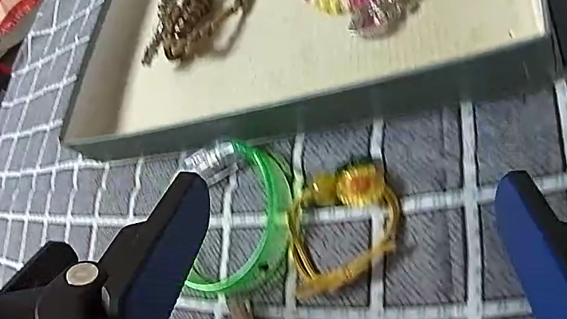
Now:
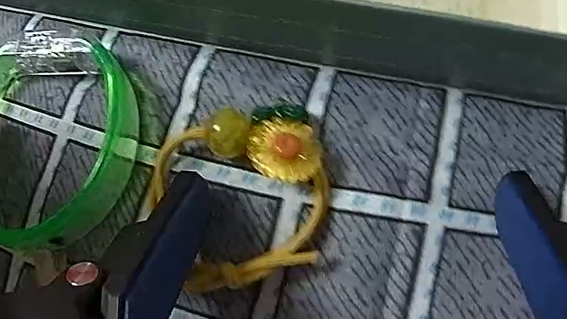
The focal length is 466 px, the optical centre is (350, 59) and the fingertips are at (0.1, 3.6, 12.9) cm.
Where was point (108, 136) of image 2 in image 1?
[269, 213]
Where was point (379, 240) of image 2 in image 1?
[437, 225]
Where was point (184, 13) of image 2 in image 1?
[279, 119]
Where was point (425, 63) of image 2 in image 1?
[440, 93]
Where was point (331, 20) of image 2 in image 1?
[372, 89]
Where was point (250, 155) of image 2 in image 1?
[340, 198]
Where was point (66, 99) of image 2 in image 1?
[221, 200]
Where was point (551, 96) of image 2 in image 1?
[538, 80]
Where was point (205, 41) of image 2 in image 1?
[297, 132]
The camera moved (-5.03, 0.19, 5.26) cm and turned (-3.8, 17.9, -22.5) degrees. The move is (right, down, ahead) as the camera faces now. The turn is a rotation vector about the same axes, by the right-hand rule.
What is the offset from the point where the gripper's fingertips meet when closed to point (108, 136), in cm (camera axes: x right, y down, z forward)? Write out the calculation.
Match in image 1: (269, 213)
Lens distortion: too large to triangulate
Depth by eye ≈ 11.9 cm
Right of the camera ≈ -6.9 cm
Down from the camera ≈ 2.2 cm
From the fingertips = (right, down, depth) − fingertips = (-6.9, 2.2, 11.9) − (0.1, 3.6, 12.9) = (-7.0, -1.4, -1.0) cm
Would the fingertips close on that exact spot? no
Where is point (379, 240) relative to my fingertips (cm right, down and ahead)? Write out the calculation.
Match in image 1: (437, 225)
Lens distortion: small
Corrected for the turn = (437, 225) rotated by (3.8, -17.9, 22.5) degrees = (230, 185)
Disparity in x = 230 − 379 = -149 px
Pixels from centre = 230 − 350 = -120 px
Depth = (focal length × move right − pixels from centre × move ahead) / disparity = (466 × (-5.03) − (-120) × 5.26) / (-149) = (-2343.98 − (-631.2)) / (-149) = -1712.78 / (-149) = 11.5 cm
Right of the camera ≈ 0.8 cm
Down from the camera ≈ 4.7 cm
From the fingertips = (right, down, depth) − fingertips = (0.8, 4.7, 11.5) − (0.1, 3.6, 12.9) = (0.7, 1.1, -1.4) cm
Would the fingertips close on that exact spot? yes
